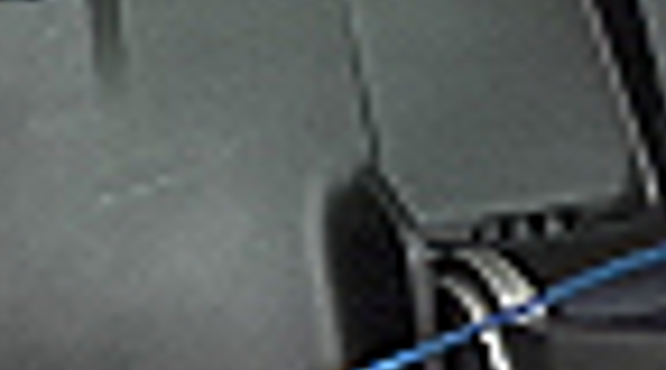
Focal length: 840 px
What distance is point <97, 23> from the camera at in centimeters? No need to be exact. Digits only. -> 42
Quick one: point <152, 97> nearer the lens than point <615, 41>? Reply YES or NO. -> YES.
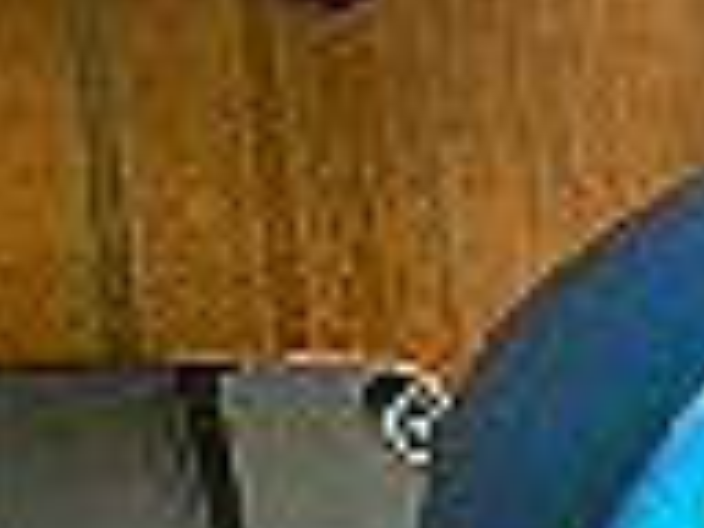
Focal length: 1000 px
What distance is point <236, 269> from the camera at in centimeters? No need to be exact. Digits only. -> 106
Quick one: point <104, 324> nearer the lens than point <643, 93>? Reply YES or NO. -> YES.
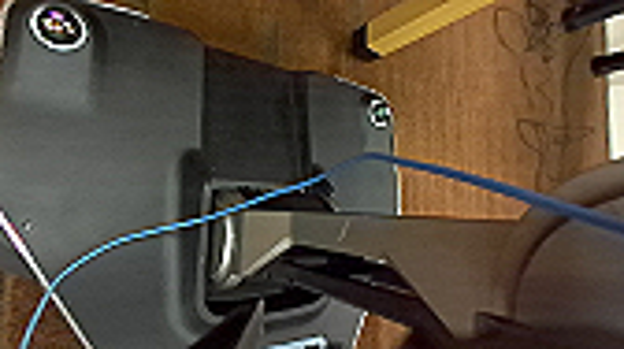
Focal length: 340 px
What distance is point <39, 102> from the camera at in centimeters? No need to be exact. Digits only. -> 38
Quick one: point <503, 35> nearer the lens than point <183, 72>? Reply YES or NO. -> NO.
